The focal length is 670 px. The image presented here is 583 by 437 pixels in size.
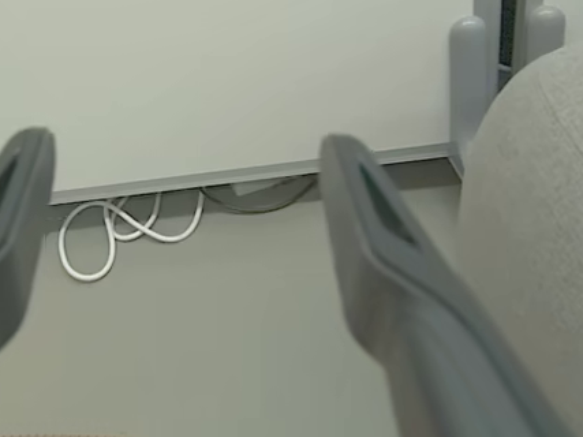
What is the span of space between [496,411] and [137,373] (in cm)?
68.7

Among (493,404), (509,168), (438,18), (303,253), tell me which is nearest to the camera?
(493,404)

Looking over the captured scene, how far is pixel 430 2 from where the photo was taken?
0.724m

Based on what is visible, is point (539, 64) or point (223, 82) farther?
point (223, 82)

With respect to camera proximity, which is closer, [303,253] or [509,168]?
[509,168]

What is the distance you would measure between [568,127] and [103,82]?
1.716ft

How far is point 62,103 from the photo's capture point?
2.505 ft

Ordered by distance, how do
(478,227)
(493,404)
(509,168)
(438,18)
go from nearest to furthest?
1. (493,404)
2. (509,168)
3. (478,227)
4. (438,18)

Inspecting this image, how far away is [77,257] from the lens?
861 millimetres

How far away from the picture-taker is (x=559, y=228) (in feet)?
1.228

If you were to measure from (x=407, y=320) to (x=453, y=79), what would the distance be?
2.445 feet

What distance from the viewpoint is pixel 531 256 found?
39.6 centimetres

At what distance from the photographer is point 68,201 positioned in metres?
0.853

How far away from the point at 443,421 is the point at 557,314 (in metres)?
0.316

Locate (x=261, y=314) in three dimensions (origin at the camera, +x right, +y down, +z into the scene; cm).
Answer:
(-3.6, 10.5, 76.6)

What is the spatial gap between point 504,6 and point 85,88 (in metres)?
0.486

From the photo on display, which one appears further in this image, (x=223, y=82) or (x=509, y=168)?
(x=223, y=82)

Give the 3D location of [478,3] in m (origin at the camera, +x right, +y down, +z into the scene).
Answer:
(0.202, -0.233, 0.730)

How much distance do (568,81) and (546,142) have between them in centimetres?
5.4

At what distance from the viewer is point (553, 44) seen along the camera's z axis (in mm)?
764

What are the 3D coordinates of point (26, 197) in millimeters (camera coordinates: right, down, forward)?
(-36, -3, 87)

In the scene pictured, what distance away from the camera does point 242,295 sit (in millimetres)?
791

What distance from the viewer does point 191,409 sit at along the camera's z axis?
2.229ft
